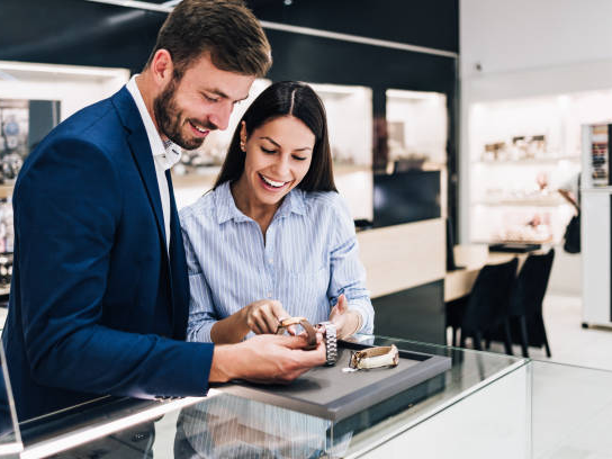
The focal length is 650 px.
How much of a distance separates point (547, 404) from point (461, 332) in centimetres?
305

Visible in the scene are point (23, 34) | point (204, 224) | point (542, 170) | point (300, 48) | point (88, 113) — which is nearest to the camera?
point (88, 113)

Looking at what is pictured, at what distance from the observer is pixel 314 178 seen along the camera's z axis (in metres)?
1.82

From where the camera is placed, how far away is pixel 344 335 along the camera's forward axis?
1521 millimetres

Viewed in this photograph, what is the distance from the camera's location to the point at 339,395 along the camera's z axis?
101cm

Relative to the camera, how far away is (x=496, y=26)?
813cm

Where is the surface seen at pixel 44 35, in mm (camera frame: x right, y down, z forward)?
(-1498, -1111, 3718)

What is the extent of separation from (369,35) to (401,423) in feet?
18.8

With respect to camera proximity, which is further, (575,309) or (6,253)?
(575,309)

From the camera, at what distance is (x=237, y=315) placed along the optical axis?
1.42 meters

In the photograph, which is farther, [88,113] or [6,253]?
[6,253]

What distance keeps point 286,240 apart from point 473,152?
280 inches

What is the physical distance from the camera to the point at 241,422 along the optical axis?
3.28 ft

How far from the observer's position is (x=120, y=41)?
409 cm

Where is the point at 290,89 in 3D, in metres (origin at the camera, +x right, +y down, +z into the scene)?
(-0.04, -0.35, 1.65)

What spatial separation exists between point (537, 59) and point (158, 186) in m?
7.57

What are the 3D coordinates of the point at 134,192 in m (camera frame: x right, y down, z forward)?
(-0.27, -0.06, 1.04)

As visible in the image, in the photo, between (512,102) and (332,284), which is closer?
(332,284)

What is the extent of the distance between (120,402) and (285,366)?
10.8 inches

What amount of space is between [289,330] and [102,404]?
370 mm

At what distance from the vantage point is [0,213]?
11.8ft

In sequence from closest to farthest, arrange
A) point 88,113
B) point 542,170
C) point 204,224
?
point 88,113, point 204,224, point 542,170

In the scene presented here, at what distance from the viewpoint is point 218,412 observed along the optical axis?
1030 mm
